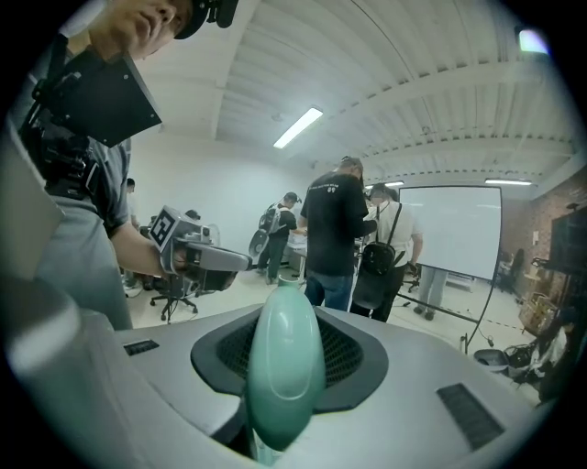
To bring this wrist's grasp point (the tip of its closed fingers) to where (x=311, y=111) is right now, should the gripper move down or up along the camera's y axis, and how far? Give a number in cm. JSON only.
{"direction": "up", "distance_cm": 172.9}

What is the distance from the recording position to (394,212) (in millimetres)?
1130

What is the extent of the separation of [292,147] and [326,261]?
350.6 centimetres

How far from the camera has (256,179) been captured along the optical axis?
11.461 ft

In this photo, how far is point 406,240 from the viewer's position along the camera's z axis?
1.089m

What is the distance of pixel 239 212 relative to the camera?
3358mm

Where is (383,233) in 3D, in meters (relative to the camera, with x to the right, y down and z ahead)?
(0.874, 0.027, 1.175)

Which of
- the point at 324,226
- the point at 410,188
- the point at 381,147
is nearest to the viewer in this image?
the point at 324,226

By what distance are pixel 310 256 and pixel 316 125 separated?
2.838 metres

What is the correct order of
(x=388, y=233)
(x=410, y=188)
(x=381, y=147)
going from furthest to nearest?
(x=381, y=147) → (x=410, y=188) → (x=388, y=233)

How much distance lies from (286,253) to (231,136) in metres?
3.571

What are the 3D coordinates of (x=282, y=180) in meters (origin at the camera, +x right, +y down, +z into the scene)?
(-0.237, -1.429, 3.898)

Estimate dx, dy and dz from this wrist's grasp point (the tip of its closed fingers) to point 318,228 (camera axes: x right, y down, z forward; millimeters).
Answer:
(206, -65, 890)

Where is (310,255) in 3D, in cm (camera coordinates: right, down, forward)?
(15.1, 19.5, 107.2)

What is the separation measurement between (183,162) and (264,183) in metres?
2.071

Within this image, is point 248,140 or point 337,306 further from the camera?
point 248,140

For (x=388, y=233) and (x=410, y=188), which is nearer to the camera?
(x=388, y=233)

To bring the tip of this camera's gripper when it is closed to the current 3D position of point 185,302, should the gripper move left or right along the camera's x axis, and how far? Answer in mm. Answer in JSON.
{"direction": "left", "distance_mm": 1612}

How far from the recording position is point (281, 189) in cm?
389.1

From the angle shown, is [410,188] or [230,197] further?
[230,197]

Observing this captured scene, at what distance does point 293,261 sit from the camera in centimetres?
397.2

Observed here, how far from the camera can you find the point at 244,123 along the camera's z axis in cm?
251.2

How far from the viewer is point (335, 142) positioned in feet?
10.008

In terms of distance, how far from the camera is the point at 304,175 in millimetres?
4302

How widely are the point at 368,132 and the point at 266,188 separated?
110.70 inches

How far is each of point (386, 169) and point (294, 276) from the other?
4533mm

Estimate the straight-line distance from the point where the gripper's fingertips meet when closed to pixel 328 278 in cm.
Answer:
96.1
